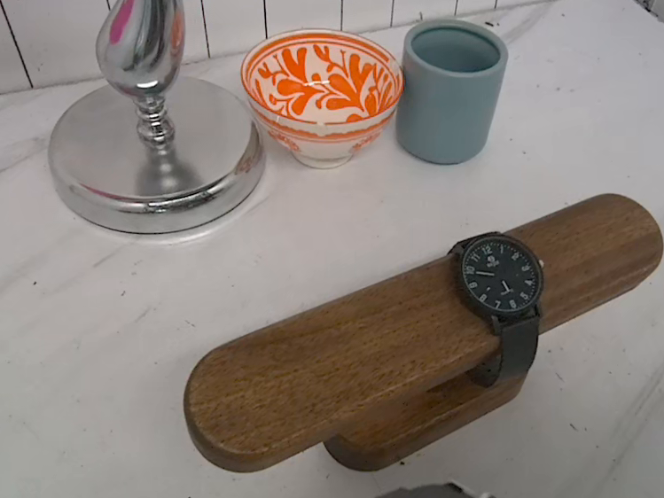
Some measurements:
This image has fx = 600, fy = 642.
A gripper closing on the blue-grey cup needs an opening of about 66 millimetres.
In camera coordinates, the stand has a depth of 252 millimetres.
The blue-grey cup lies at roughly 411 millimetres from the camera.
